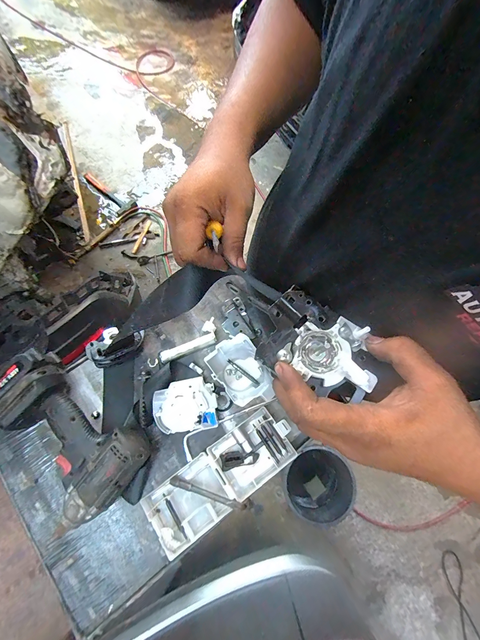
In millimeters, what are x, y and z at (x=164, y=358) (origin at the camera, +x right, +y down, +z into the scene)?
(-123, 62, 446)

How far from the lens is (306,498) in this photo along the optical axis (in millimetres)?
1143

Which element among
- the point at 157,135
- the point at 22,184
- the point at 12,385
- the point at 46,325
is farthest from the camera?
the point at 157,135

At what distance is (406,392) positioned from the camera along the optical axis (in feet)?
0.688

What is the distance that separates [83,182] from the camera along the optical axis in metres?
1.577

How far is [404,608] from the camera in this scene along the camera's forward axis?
1073mm

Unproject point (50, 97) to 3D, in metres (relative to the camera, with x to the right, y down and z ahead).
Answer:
(-1.150, -1.351, 1.665)

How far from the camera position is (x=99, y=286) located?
0.955 metres

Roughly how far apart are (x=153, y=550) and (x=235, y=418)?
20.9 centimetres

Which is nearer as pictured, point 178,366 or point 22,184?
point 178,366

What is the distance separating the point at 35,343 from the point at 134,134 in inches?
61.73

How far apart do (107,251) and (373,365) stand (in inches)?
61.26

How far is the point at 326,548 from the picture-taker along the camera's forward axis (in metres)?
1.098

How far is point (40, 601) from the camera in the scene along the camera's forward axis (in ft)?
3.754

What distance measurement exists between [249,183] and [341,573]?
4.882 ft

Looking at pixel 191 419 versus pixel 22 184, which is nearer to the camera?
pixel 191 419

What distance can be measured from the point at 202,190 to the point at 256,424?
0.337 m

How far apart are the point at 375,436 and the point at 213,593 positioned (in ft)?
2.900

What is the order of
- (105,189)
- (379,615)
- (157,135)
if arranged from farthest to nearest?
1. (157,135)
2. (105,189)
3. (379,615)

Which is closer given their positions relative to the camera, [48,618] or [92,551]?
[92,551]

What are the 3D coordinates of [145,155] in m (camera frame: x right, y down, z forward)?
(-0.593, -1.035, 1.722)

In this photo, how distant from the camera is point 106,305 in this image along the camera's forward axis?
3.233ft

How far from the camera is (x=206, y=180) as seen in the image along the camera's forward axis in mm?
252
